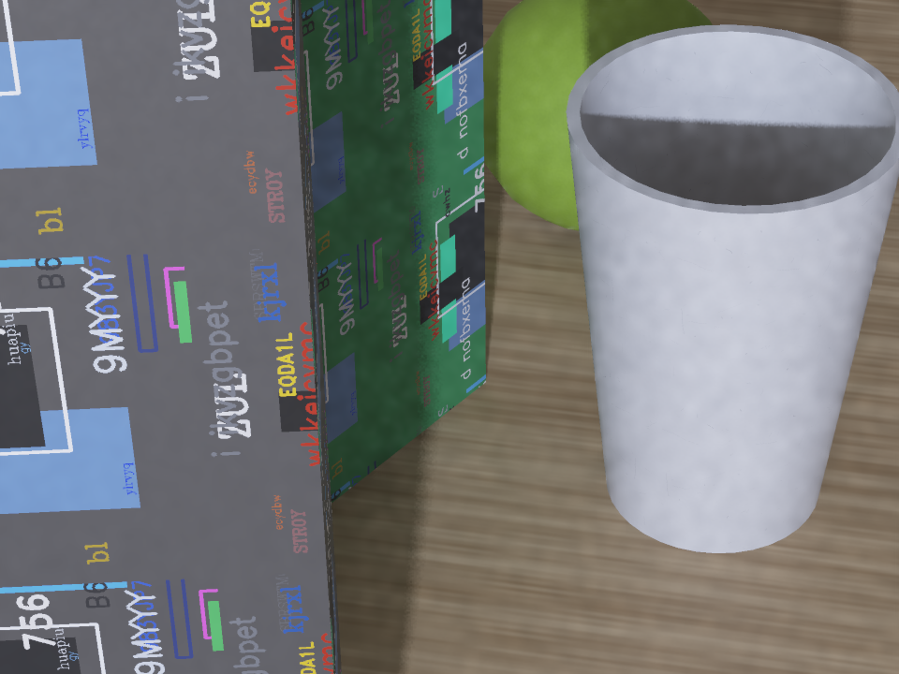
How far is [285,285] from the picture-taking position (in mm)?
361

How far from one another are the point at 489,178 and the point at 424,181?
0.136 m

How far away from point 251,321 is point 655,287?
192 mm

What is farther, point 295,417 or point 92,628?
point 92,628

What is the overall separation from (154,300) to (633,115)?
0.239 metres

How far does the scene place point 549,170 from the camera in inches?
26.10

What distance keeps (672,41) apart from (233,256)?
0.240 metres

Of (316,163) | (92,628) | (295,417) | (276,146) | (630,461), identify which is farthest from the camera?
(630,461)

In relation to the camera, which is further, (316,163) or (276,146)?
(316,163)

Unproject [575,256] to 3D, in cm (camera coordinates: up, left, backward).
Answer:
(2.3, -3.5, -69.0)

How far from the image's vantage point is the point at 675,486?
1.912 ft

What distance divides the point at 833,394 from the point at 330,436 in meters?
0.121

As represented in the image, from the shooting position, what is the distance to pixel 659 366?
0.558 m

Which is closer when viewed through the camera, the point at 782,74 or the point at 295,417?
the point at 295,417

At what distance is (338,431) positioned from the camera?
1.969 ft

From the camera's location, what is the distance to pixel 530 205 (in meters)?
0.680

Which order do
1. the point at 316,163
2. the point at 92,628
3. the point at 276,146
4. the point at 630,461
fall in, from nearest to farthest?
the point at 276,146, the point at 92,628, the point at 316,163, the point at 630,461

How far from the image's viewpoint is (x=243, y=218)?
0.353 metres

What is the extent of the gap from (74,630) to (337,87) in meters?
0.179

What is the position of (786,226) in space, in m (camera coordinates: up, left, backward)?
(0.023, -0.071, -0.523)

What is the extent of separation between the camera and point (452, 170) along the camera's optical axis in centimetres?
59.4

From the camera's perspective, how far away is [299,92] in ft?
1.168

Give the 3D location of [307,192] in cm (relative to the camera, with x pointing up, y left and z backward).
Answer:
(2.2, 2.2, -38.0)
